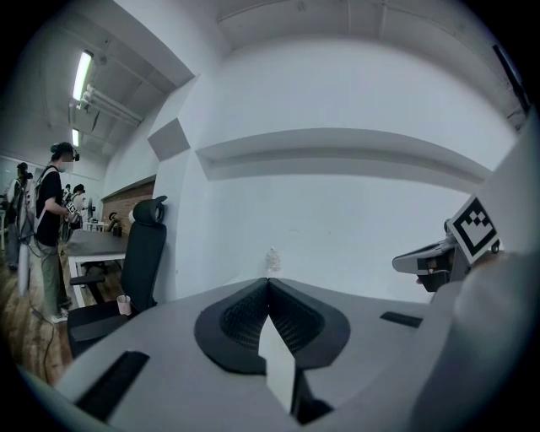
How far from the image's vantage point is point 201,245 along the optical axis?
72.1cm

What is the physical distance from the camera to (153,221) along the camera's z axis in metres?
0.485

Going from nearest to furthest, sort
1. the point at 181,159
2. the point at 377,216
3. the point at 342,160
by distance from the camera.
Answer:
1. the point at 377,216
2. the point at 342,160
3. the point at 181,159

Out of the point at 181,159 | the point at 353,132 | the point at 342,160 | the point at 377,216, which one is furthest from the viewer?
the point at 181,159

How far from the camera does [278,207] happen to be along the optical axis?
1.998ft

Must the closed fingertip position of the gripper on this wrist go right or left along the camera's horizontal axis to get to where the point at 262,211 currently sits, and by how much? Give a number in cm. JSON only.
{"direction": "left", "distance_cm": 3.5}

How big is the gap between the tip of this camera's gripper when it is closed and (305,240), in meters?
0.483

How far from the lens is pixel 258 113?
52.7cm

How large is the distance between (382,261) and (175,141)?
125.3 centimetres

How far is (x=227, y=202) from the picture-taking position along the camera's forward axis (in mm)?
702

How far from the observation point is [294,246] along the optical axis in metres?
0.575

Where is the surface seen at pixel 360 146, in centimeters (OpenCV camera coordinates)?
(44.0, -33.3, 48.3)

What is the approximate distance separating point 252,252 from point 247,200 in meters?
0.274

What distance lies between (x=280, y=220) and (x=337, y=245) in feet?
0.924

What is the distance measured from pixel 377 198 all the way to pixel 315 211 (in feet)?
0.980

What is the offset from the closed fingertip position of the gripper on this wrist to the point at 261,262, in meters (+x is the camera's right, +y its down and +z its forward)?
(-0.040, 0.181, 0.507)

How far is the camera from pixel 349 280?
48.4 centimetres

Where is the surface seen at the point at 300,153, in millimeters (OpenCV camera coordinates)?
(163, -318, 592)

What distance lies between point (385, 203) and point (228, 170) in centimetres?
83.9

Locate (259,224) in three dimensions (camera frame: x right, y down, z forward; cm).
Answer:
(-4.4, 3.9, 63.4)

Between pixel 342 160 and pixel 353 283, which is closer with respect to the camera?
pixel 353 283

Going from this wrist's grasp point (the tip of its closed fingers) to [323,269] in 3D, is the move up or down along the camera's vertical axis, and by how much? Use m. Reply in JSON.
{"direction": "down", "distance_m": 0.189}

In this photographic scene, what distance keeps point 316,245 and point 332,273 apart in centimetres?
15.4

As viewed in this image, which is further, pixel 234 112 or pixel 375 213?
pixel 234 112

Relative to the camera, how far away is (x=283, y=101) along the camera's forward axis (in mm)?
494

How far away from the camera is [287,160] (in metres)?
0.610

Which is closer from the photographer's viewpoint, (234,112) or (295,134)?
(295,134)
